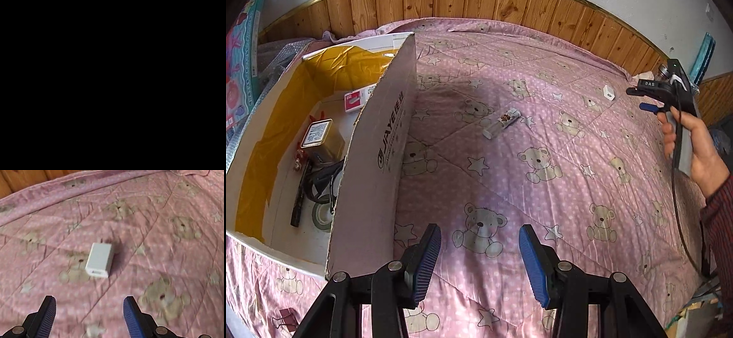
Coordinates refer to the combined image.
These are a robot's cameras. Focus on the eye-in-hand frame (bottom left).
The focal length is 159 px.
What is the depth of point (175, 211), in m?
0.246
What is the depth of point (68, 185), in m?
0.332
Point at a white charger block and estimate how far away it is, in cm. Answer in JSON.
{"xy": [99, 263], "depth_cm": 20.6}
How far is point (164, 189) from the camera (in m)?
0.287
